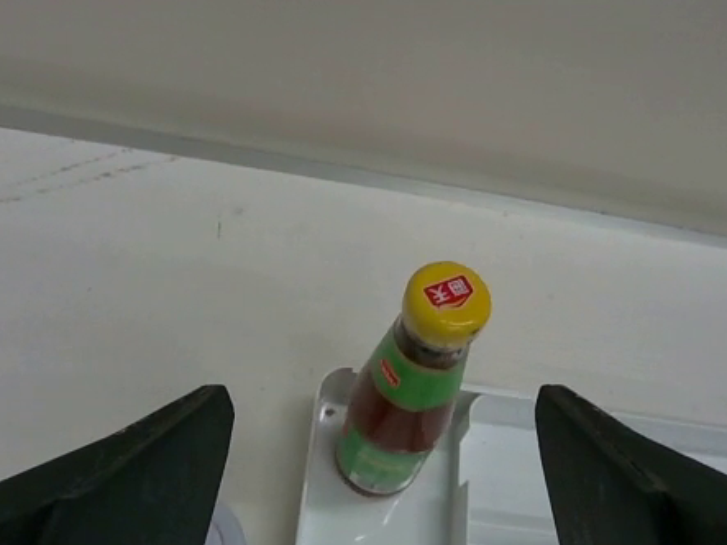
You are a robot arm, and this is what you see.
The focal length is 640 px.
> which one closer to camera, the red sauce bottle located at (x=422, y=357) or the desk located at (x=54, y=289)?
the red sauce bottle
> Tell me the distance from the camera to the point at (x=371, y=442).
0.312 m
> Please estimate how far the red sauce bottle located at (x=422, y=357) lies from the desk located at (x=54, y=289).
0.295 m
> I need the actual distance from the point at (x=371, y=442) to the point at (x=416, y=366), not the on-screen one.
0.073 m
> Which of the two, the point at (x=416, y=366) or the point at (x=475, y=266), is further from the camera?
the point at (x=475, y=266)
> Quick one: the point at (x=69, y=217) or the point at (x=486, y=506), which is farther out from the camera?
the point at (x=69, y=217)
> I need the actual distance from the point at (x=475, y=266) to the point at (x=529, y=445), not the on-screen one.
0.148 m
